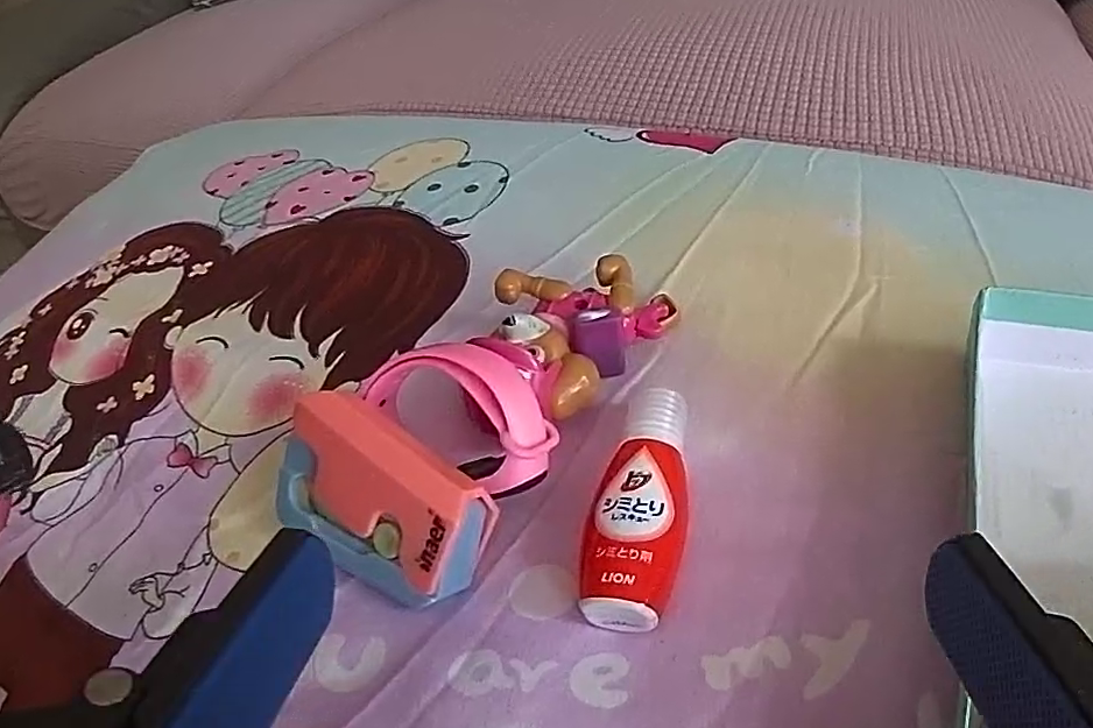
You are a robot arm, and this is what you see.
Question: If a sheet slid horizontally across the camera's lens and covered the small pink figure toy located at (582,325) before the orange-and-blue block toy located at (389,504), which side did it come in from, right or left?
(A) right (B) left
Answer: (A) right

Question: Suppose a sheet of paper hides the photo's left half. Would most of the cartoon-print cloth located at (727,726) be hidden?
(A) no (B) yes
Answer: (A) no

Question: If this image were rotated 180 degrees, on which side of the small pink figure toy located at (582,325) would the orange-and-blue block toy located at (389,504) be, left or right?
(A) left (B) right
Answer: (B) right

Question: If you covered the half of the photo that does show the part of the cartoon-print cloth located at (727,726), which half would stay visible, left or right?
(A) left (B) right
Answer: (A) left

